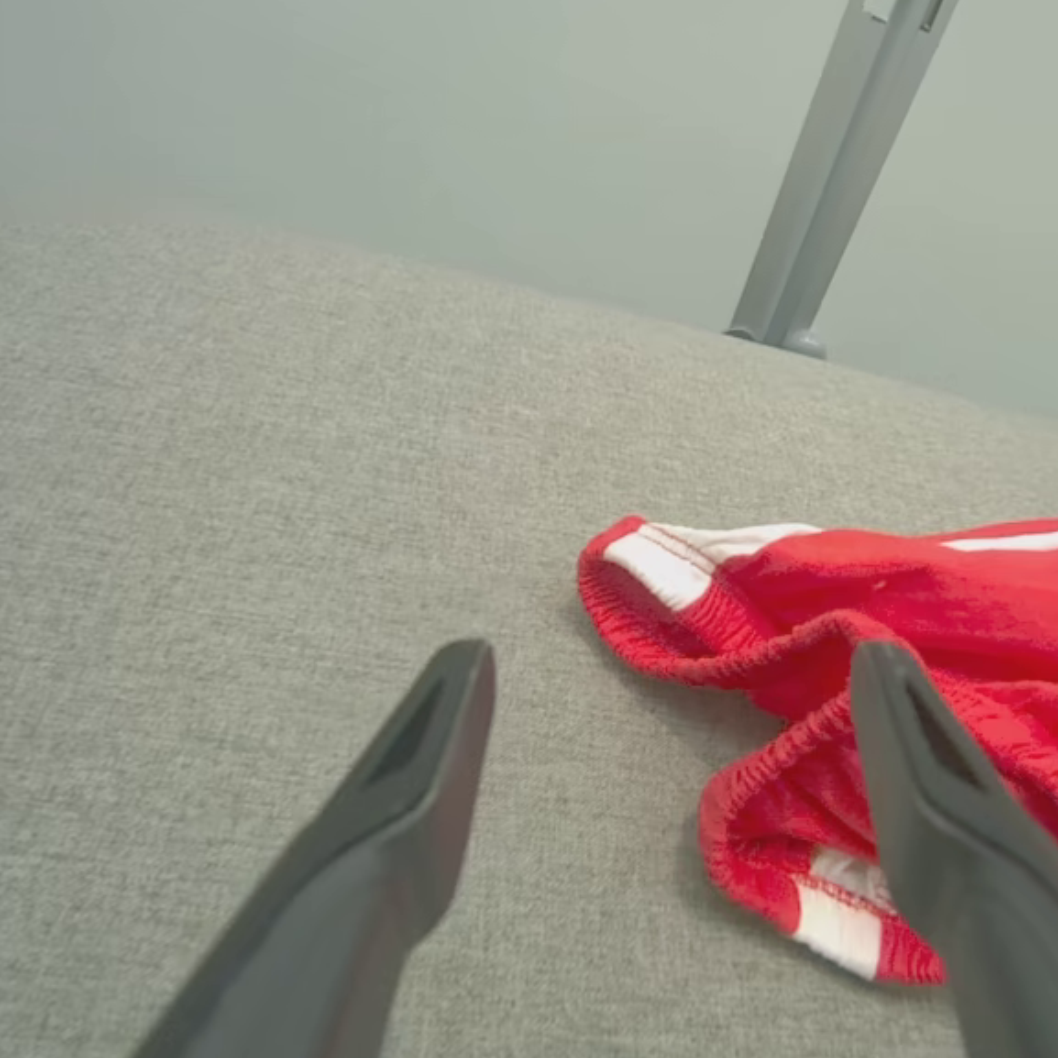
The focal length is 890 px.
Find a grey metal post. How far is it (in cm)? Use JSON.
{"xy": [838, 164], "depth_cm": 64.0}
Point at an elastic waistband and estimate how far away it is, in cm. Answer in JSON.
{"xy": [793, 851], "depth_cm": 19.2}
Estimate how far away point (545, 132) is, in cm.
61.0
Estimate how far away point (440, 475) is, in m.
0.264
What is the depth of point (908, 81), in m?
0.602
